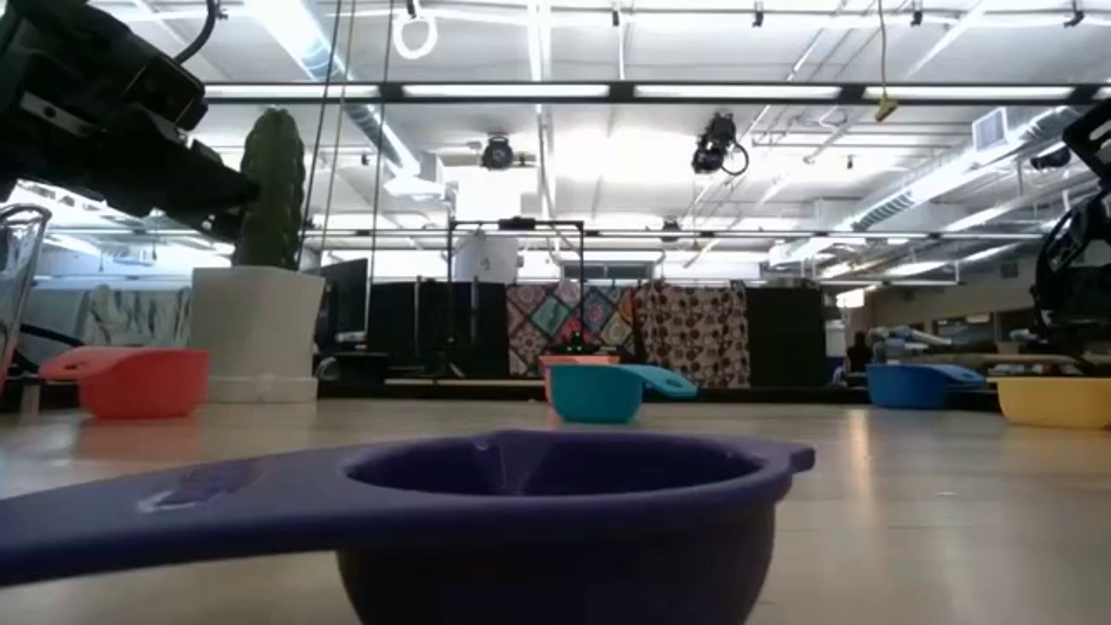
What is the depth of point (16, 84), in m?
0.296
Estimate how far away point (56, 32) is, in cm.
39.4
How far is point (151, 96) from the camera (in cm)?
39.4
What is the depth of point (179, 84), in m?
0.406
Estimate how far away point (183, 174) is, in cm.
36.1
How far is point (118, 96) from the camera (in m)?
0.376
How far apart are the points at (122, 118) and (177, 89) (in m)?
0.074
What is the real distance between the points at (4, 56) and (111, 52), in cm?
8.7
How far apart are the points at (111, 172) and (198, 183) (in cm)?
4.7
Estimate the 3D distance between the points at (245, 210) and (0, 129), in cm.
18.3
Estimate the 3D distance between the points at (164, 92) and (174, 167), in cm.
8.0
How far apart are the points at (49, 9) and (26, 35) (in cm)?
2.4
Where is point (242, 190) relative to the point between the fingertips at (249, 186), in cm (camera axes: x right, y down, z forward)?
-0.1, 0.4, -0.7
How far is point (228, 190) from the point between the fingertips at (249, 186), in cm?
1.4
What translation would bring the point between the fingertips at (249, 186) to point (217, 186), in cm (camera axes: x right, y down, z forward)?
-1.4, 0.3, -1.2
